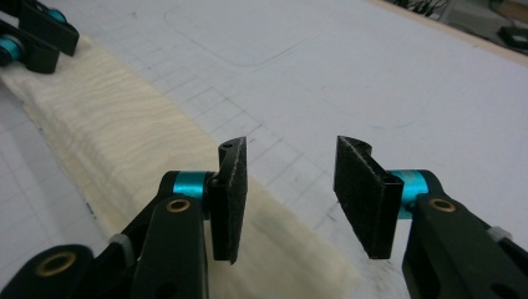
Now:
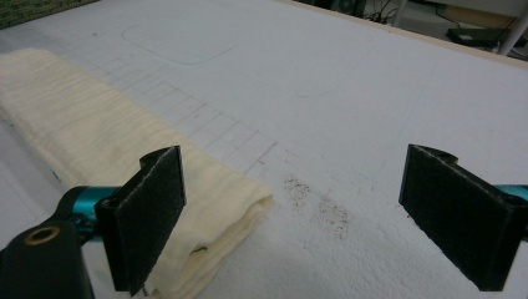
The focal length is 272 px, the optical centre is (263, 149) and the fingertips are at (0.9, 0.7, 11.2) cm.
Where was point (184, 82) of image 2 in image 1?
[237, 91]
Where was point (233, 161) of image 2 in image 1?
[299, 210]
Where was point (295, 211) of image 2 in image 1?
[377, 296]
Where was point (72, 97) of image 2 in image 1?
[116, 95]
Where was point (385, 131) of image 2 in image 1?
[481, 190]
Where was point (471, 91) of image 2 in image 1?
out of view
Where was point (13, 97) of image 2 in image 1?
[49, 94]
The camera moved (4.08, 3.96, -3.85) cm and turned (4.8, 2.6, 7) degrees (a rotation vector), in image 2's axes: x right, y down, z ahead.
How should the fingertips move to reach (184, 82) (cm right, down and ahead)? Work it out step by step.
Same point in image 1: (237, 91)
Lens distortion: small
Without the rotation = (237, 91) rotated by (-4.8, -2.6, -7) degrees = (219, 118)
Shift in y = 118 − 82 = 36 px
Pixels from centre = 118 − 149 = -31 px
Depth = (focal length × move down − pixels from centre × move ahead) ÷ shift = (272 × 3.96 − (-31) × (-3.85)) ÷ 36 = (1077.12 − 119.35) ÷ 36 = 957.77 ÷ 36 = 26.6 cm
Right of the camera = (x − centre x) × depth ÷ focal length = (184 − 263) × 26.6 ÷ 272 = -7.7 cm
Down from the camera = (y − centre y) × depth ÷ focal length = (82 − 149) × 26.6 ÷ 272 = -6.6 cm
Offset = (right, down, depth) − fingertips = (-7.7, -6.6, 26.6) − (0.9, 0.7, 11.2) = (-8.6, -7.3, 15.4) cm
Between the fingers? no
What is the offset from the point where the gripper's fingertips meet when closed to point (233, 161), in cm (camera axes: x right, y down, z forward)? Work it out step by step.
Same point in image 1: (299, 210)
Lens distortion: small
Without the rotation = (299, 210) rotated by (-4.8, -2.6, -7) degrees = (296, 230)
Shift in y = 230 − 161 = 69 px
Pixels from centre = 230 − 149 = 81 px
Depth = (focal length × move down − pixels from centre × move ahead) ÷ shift = (272 × 3.96 − 81 × (-3.85)) ÷ 69 = (1077.12 − (-311.85)) ÷ 69 = 1388.97 ÷ 69 = 20.1 cm
Right of the camera = (x − centre x) × depth ÷ focal length = (233 − 263) × 20.1 ÷ 272 = -2.2 cm
Down from the camera = (y − centre y) × depth ÷ focal length = (161 − 149) × 20.1 ÷ 272 = 0.9 cm
Offset = (right, down, depth) − fingertips = (-2.2, 0.9, 20.1) − (0.9, 0.7, 11.2) = (-3.1, 0.2, 8.9) cm
Between the fingers? no
